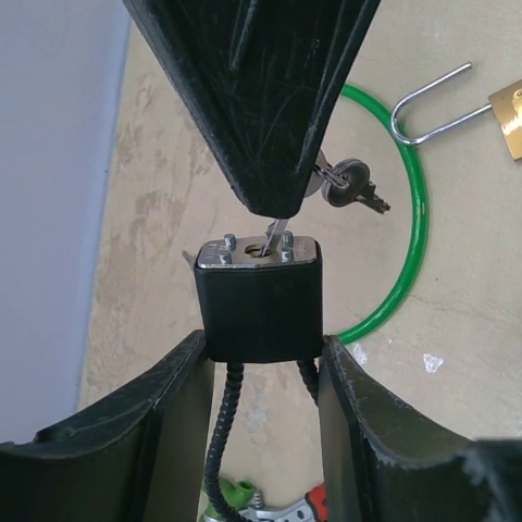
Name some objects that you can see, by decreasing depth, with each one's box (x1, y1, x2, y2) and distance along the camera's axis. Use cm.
green ring: [337, 84, 428, 344]; 40.5 cm
silver key: [259, 219, 288, 257]; 12.5 cm

